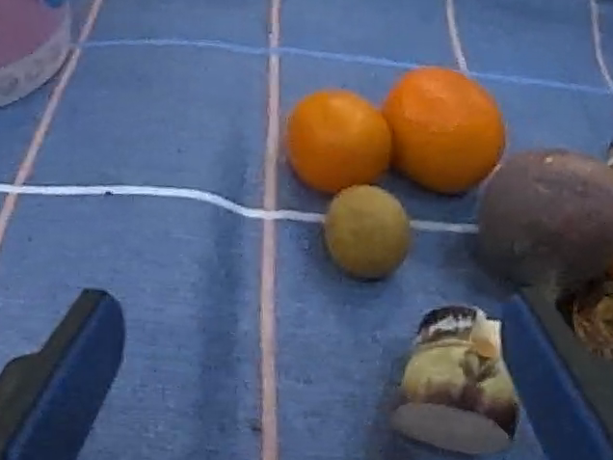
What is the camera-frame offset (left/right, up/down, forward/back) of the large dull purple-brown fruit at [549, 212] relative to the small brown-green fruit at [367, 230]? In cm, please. right 5.2, up 0.5 and back 1.2
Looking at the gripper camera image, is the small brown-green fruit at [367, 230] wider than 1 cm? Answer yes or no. yes
